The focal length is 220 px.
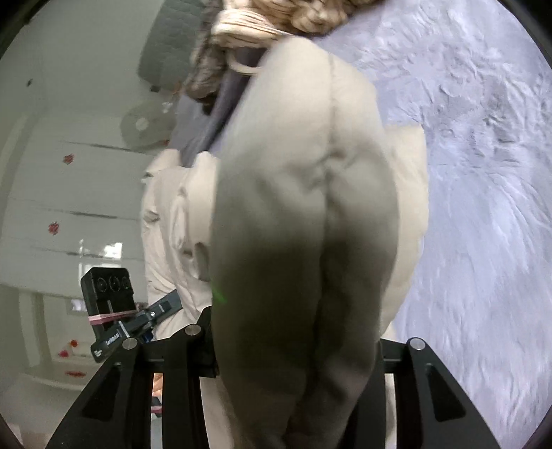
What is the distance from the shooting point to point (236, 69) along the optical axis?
32.5cm

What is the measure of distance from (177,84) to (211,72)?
52.68 inches

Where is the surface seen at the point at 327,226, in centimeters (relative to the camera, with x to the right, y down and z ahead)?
(1.4, 0.0, 5.7)

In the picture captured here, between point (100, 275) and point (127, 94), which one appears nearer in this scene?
point (100, 275)

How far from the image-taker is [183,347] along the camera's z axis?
6.4cm

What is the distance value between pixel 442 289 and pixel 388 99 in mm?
161

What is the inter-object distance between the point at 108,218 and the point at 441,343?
221.7 centimetres

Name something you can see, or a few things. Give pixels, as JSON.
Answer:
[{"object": "knitted cream garment", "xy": [278, 14]}, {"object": "grey bed", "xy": [490, 141]}]

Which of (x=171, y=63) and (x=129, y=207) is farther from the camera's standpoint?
(x=129, y=207)

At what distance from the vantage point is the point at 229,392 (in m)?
0.06

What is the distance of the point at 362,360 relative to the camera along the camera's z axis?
0.170 ft

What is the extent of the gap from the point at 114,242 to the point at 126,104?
1319 mm

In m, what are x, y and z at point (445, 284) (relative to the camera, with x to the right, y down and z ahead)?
(0.095, 0.032, 0.091)

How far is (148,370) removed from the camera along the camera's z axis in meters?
0.06

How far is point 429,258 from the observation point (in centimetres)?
10.6

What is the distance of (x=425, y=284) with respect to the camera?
0.332 ft

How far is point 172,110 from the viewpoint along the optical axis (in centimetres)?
142.3

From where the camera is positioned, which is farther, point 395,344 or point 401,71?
point 401,71
